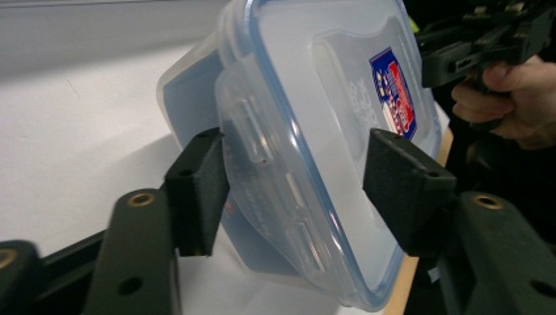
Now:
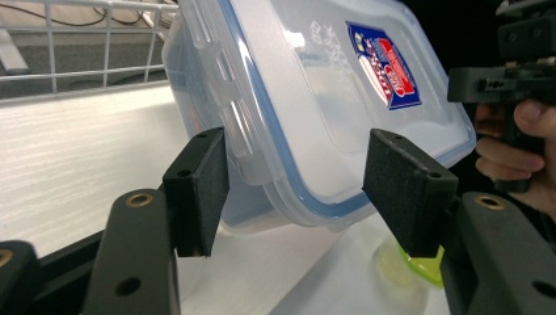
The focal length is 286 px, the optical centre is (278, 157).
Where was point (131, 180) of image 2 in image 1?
out of view
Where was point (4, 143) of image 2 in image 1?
out of view
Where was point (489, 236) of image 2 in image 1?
on the gripper
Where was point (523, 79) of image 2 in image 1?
moved
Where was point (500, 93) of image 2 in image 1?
moved
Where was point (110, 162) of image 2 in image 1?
out of view
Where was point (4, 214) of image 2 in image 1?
out of view
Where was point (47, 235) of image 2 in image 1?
out of view
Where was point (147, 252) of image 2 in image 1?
on the gripper
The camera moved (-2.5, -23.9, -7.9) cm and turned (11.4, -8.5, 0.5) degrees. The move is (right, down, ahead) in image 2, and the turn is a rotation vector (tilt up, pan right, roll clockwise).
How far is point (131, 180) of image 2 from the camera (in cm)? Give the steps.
In image 1: out of view, so can't triangulate
Depth by eye ≈ 35.2 cm
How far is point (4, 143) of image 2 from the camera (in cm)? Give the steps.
In image 1: out of view, so can't triangulate
Depth by eye ≈ 31.0 cm
